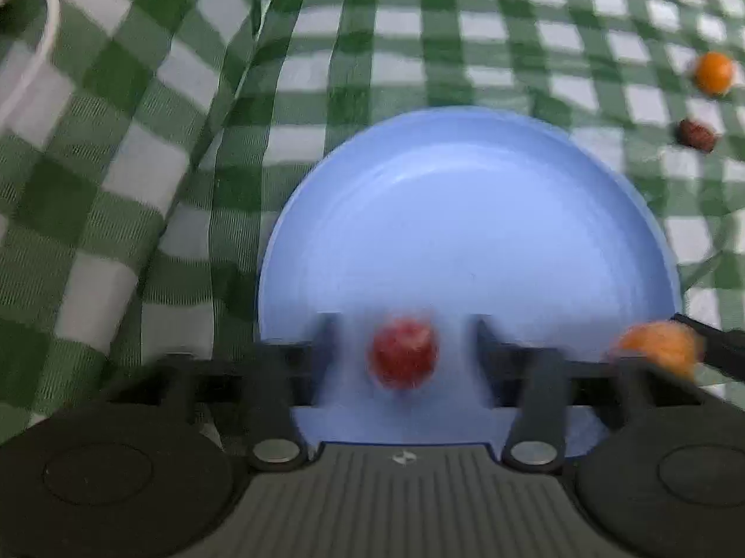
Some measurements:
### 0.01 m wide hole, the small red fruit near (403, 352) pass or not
no

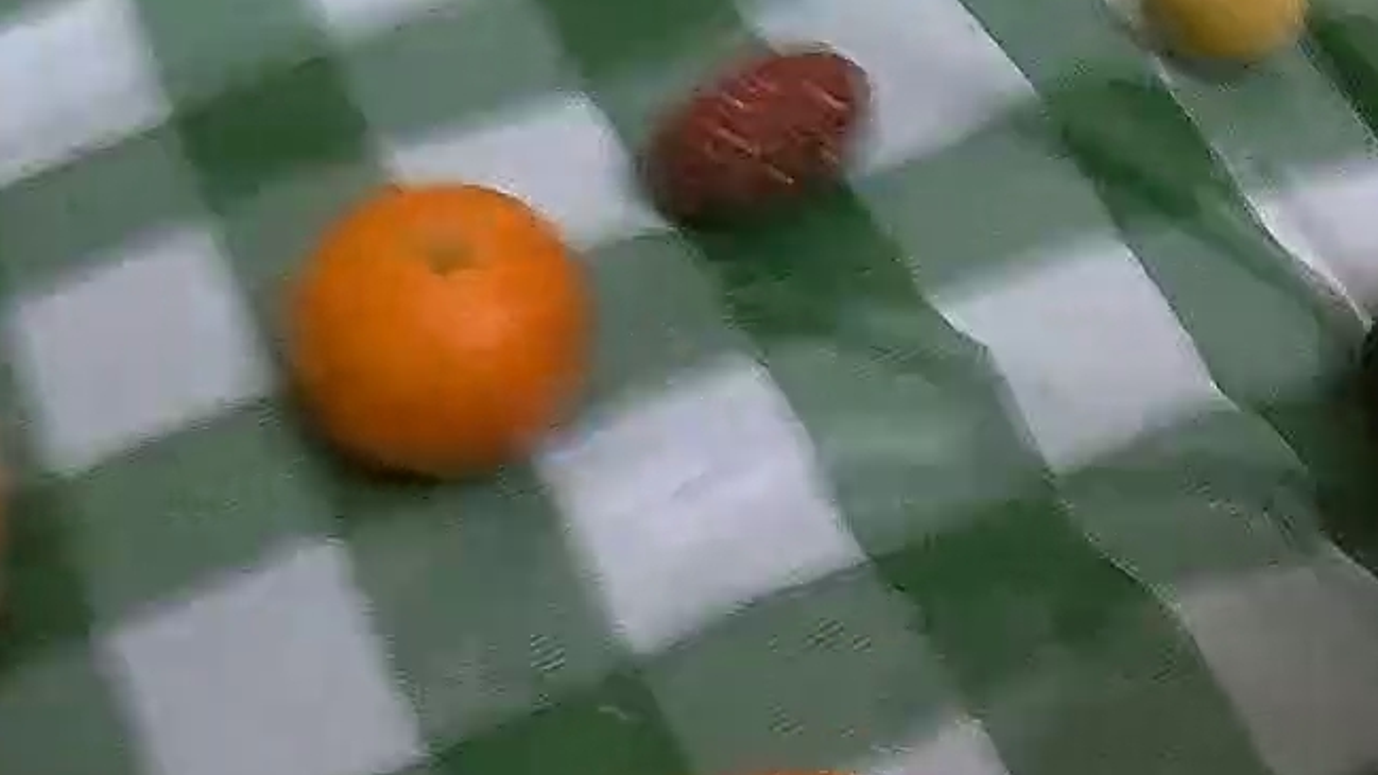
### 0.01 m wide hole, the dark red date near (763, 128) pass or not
no

